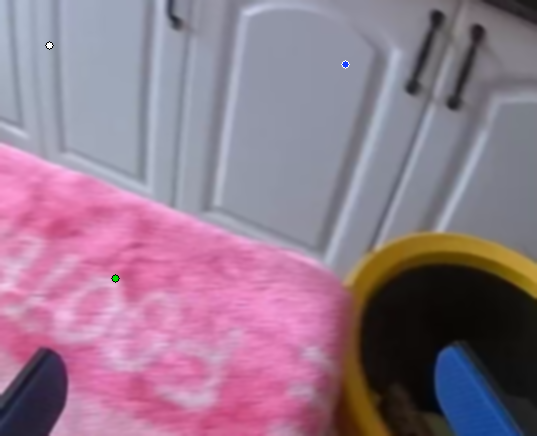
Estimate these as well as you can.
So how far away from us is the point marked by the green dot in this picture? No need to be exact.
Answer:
~9 inches
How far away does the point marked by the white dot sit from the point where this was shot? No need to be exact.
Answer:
~32 inches
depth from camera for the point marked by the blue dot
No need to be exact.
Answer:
~25 inches
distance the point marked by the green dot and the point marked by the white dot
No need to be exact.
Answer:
~32 inches
